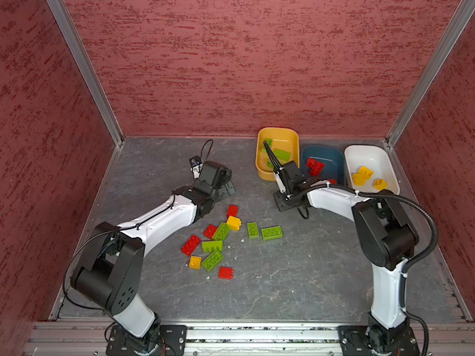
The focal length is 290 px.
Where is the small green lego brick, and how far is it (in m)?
(253, 229), 0.947 m
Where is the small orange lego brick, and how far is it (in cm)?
(195, 263), 88.3 cm
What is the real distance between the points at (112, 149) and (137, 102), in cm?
26.5
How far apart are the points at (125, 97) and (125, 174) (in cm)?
30.1
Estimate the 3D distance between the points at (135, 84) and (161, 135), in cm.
27.2
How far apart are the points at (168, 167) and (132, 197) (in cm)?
17.6
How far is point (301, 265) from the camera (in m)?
0.891
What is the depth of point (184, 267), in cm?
88.2
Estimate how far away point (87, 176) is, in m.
1.036
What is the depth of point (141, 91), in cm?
109.5
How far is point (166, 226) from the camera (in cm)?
55.4
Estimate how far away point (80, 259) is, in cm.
47.1
